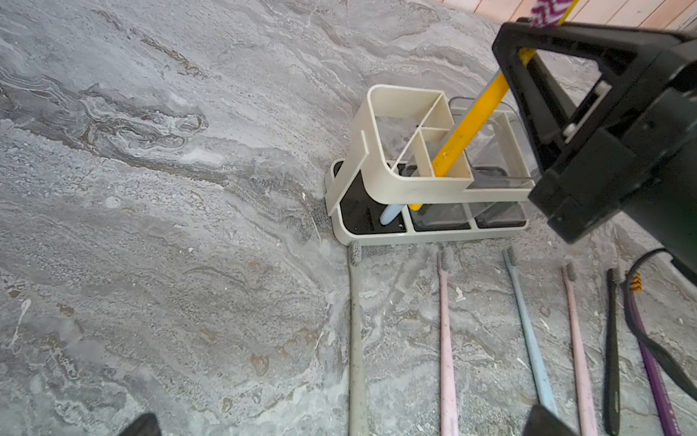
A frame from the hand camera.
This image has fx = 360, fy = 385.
- depth of pixel 105,231: 277 mm.
- more distant of pixel 481,356 / pixel 616,141: Pixel 481,356.
- pixel 559,31 observed depth: 171 mm.
- d(pixel 616,141, pixel 578,201): 27 mm.
- deeper of pixel 578,201 and pixel 578,302: Pixel 578,302.
- point-to-point distance pixel 105,231–pixel 578,302: 469 mm.
- true distance pixel 559,31 to pixel 588,346: 339 mm.
- pixel 588,346 distance from lens: 389 mm.
